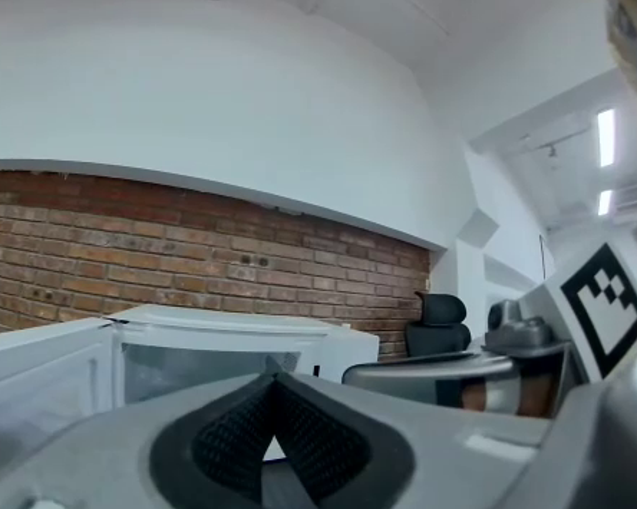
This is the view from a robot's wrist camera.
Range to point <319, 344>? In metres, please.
0.352 m
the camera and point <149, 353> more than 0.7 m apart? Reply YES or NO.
NO
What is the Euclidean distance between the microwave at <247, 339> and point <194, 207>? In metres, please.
0.628 m
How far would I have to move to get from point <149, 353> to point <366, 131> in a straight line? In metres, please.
1.272 m
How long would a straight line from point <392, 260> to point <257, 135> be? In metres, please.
0.892 m
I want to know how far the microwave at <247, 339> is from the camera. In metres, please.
0.295 m
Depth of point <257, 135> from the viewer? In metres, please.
0.748 m
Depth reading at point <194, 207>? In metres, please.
0.714 m
